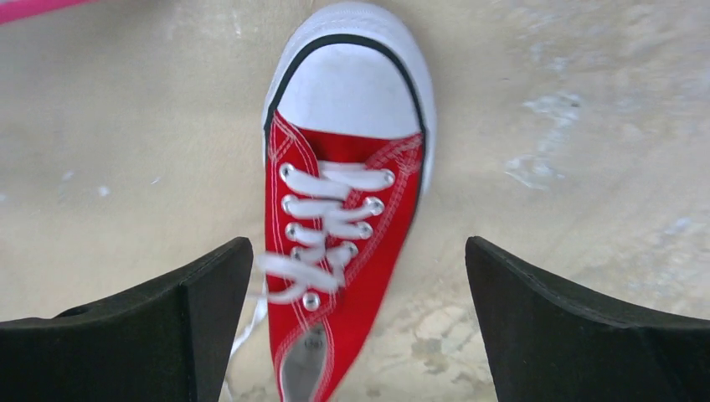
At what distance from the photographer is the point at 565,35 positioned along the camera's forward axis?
0.183 meters

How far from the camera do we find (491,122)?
8.12 inches

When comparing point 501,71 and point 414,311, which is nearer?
point 501,71

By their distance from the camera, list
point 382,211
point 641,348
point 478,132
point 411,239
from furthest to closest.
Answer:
point 411,239 → point 478,132 → point 382,211 → point 641,348

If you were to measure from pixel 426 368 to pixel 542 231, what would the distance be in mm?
156

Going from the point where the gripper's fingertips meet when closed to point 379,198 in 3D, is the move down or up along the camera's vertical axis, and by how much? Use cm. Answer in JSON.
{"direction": "up", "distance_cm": 1.9}

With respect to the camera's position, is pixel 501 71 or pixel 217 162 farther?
pixel 217 162

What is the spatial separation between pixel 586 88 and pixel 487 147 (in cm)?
5.9

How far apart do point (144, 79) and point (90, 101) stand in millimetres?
37

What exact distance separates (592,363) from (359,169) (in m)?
0.124

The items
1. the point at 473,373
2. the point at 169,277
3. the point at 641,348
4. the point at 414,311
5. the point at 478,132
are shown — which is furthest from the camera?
the point at 473,373

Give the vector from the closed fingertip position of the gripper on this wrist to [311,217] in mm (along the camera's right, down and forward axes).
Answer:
(-24, -10, 35)

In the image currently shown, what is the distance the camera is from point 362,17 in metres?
0.148

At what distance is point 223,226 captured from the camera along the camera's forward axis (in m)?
0.243

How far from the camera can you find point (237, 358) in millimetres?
310

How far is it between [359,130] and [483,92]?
80 millimetres

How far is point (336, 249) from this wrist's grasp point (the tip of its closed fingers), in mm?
51

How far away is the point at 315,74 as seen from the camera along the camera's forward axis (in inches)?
5.96

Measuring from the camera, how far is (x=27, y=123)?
21.0cm

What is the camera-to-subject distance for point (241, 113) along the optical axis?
206 mm

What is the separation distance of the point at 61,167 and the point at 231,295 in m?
0.181

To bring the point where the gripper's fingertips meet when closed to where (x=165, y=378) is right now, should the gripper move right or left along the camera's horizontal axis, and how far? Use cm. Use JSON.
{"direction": "left", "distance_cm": 4.4}

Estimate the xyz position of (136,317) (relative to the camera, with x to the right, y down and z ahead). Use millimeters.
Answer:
(-46, 23, 74)

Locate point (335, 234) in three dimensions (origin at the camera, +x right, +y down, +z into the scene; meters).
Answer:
(-0.014, 0.014, 0.194)

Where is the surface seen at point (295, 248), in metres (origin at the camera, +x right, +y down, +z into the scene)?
(-0.035, 0.022, 0.193)

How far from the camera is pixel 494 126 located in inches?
8.16

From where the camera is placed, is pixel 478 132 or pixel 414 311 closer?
pixel 478 132
